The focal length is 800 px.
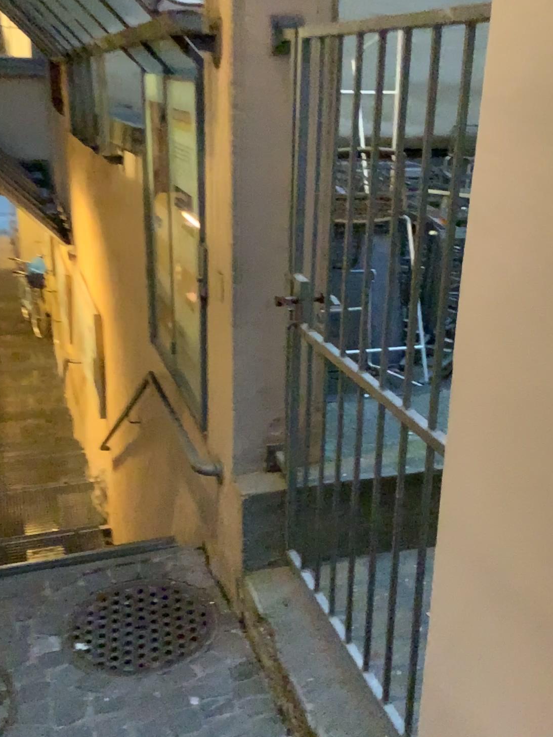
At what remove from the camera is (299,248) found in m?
2.46

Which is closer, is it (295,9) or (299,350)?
(295,9)

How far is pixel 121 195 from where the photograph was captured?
451cm

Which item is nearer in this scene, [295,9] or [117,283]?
[295,9]

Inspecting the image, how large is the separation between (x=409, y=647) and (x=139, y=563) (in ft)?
4.64

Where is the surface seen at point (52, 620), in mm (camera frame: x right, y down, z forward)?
(-790, 891, 2869)

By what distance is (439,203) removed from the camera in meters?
1.63

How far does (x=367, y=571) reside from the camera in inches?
89.5

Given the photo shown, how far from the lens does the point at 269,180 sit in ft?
8.02

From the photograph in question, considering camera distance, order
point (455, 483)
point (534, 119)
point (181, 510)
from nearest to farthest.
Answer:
point (534, 119) → point (455, 483) → point (181, 510)

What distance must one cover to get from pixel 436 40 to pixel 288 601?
182 centimetres

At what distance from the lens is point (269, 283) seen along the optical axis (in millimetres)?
2545

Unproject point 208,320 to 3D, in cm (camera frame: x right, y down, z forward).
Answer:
(-24, -17, 287)

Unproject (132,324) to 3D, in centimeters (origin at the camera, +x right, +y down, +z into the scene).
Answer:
(-82, -25, 462)

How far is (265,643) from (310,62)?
1.78 m

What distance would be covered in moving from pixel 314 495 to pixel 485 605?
4.96ft

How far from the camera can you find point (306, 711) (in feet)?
7.41

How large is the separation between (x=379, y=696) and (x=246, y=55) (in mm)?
1854

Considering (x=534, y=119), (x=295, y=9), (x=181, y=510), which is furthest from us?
(x=181, y=510)

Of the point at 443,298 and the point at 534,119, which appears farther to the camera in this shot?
the point at 443,298

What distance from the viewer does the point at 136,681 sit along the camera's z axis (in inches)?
101

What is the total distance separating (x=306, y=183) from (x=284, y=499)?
1085 millimetres

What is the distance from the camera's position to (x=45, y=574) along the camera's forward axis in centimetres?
309
